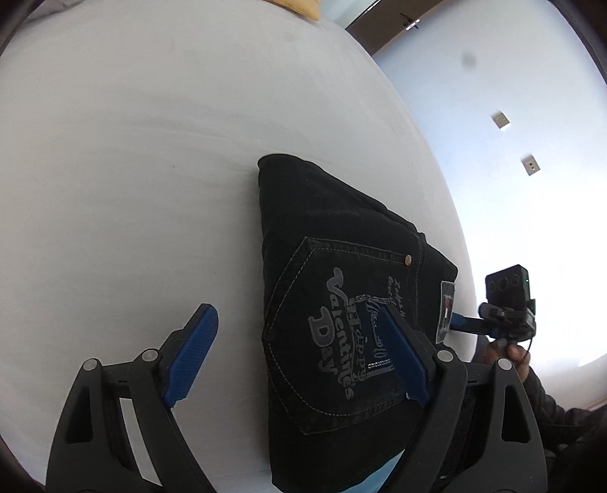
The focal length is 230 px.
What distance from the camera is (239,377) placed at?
0.421 ft

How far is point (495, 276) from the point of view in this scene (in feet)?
1.031

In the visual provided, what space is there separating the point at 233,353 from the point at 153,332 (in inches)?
2.03

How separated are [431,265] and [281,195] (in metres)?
0.191

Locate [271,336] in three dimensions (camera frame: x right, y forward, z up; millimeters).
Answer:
(-15, 126, -52)

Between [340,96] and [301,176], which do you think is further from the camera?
[340,96]

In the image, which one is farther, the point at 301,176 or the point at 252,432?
the point at 301,176

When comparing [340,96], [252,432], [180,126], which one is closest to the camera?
[252,432]

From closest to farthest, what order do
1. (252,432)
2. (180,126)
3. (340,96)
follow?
(252,432) → (180,126) → (340,96)

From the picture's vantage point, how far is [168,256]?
0.132m

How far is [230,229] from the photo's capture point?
16.3 cm

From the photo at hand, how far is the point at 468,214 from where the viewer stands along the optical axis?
1.065 meters

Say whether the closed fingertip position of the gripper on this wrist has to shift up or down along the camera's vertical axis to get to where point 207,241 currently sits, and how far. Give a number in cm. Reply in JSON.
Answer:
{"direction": "up", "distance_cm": 3.7}

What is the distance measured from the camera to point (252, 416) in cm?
12.1

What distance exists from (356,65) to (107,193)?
0.678 m

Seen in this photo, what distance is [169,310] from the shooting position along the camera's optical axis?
12.1 centimetres

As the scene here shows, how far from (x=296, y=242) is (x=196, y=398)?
4.63 inches

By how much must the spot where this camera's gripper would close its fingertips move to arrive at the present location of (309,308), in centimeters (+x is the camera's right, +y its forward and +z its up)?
(0.7, 0.7, -0.3)

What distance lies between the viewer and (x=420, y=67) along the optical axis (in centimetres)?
115.3

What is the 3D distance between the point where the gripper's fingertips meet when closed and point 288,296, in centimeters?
0.9

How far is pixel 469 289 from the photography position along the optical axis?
0.393 metres

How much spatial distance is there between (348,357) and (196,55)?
0.358 metres

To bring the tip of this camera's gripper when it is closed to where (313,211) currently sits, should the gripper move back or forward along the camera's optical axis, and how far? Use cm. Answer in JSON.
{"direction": "forward", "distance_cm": 4.0}

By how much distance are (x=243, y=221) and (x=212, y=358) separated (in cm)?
9.9

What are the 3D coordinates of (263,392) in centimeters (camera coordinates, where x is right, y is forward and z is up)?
(-2.3, 13.3, -9.7)

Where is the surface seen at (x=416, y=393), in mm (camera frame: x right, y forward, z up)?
(42, 64, -53)

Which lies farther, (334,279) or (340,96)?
(340,96)
